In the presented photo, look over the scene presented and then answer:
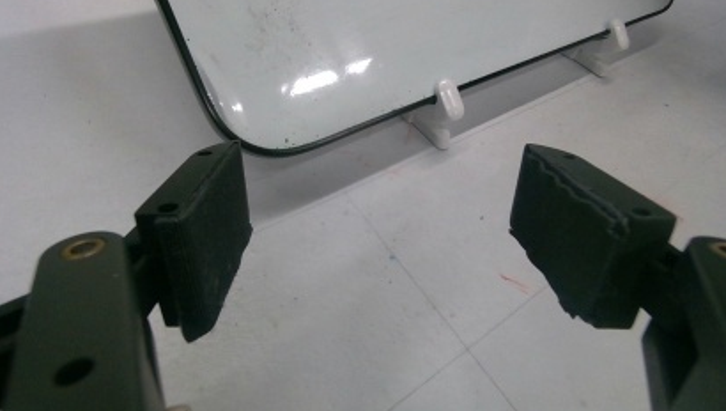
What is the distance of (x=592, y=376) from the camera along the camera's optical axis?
0.16 m

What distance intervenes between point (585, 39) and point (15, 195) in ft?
1.12

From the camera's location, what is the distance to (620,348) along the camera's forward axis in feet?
0.54

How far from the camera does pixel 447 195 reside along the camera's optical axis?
203 mm

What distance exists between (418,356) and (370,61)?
134 millimetres

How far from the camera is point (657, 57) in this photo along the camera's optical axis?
32.8 cm

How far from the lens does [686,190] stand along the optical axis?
0.23 metres

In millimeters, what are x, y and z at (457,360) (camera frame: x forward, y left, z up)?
(152, -37, -61)

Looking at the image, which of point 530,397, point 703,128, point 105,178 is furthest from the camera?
point 703,128

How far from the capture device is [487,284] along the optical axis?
0.17 metres

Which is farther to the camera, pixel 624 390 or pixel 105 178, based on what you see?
pixel 105 178

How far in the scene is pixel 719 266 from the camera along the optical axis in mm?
67

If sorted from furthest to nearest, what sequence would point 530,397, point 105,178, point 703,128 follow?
point 703,128
point 105,178
point 530,397

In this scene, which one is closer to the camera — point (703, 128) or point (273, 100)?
point (273, 100)

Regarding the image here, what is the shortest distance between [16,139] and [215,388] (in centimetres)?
16.3

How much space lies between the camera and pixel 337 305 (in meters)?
0.16

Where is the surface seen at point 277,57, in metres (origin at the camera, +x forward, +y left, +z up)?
(0.162, 0.037, 0.063)

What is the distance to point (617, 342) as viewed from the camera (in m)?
0.17

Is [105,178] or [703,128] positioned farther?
[703,128]

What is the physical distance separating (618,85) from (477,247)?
0.21m

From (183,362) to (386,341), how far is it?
7.6 centimetres

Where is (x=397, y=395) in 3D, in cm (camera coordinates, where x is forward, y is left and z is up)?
(14.1, -1.3, -7.0)

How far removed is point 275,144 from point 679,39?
40.0 centimetres
